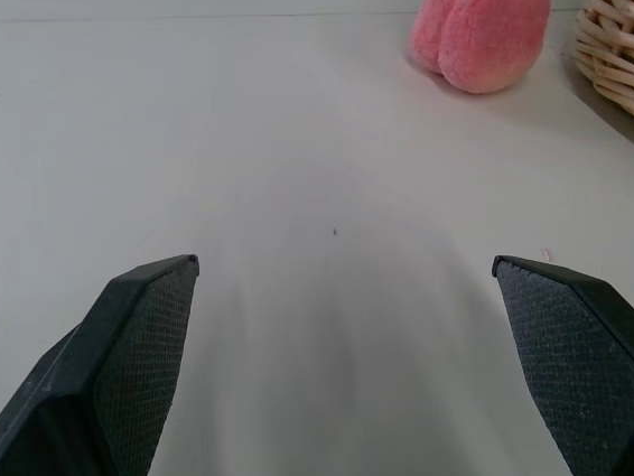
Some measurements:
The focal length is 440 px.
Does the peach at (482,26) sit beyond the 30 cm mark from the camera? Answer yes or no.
No.
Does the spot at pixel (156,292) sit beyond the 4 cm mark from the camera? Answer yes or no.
Yes.
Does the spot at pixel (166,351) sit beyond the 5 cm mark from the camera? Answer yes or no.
Yes.
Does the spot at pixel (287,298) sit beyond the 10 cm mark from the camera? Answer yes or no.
Yes.
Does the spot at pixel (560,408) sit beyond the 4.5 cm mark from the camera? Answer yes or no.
Yes.
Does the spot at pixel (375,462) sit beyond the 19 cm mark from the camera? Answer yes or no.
No.
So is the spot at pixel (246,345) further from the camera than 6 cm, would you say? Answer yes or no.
Yes.
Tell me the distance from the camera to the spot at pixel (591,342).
~6.9 cm.
